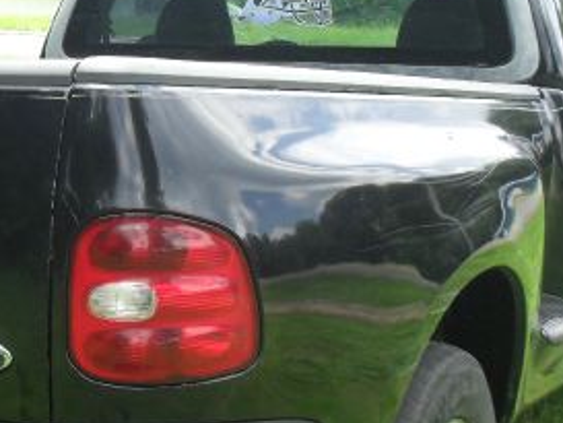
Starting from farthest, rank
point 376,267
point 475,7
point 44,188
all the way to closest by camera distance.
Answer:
1. point 475,7
2. point 376,267
3. point 44,188

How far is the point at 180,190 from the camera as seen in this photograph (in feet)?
6.71

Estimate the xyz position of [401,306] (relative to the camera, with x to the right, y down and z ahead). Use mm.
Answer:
(233, 187, 2448)

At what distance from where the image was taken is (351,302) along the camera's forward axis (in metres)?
2.31

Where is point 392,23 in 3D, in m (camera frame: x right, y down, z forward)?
(0.35, -0.60, 4.05)

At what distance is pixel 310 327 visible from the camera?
223 cm

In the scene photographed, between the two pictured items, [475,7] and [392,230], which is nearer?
[392,230]

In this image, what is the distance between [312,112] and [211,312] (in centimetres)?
48

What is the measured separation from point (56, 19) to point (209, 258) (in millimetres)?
2640

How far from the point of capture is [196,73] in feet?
6.92

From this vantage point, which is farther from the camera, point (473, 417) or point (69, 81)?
point (473, 417)

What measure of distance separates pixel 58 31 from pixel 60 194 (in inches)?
99.8

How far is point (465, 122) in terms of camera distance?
2.90 meters

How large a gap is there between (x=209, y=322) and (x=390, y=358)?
1.65 feet

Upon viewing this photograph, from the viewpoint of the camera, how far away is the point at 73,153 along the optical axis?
6.57ft

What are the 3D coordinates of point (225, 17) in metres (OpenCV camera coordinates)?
(-0.19, -0.67, 4.29)

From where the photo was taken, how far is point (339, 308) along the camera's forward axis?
2283mm

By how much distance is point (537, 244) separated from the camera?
317 centimetres

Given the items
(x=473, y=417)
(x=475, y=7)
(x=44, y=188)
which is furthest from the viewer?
(x=475, y=7)

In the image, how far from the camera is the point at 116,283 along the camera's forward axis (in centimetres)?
201

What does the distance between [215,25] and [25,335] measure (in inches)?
96.1

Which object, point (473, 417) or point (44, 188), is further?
point (473, 417)

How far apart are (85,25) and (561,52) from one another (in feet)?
5.48
